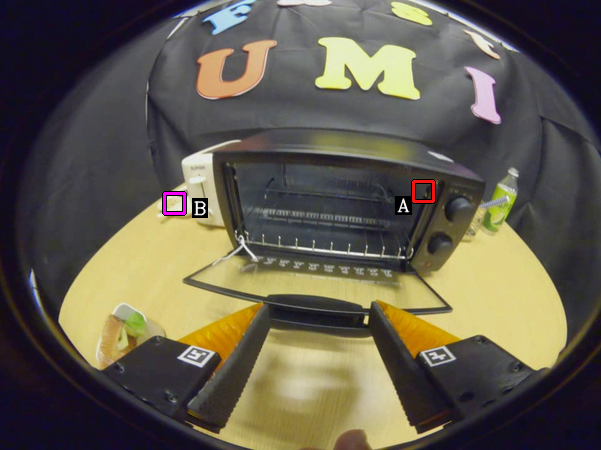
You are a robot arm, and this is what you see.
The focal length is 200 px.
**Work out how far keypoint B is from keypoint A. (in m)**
0.532 metres.

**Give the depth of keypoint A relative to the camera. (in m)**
0.202 metres.

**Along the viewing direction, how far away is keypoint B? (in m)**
0.459 metres.

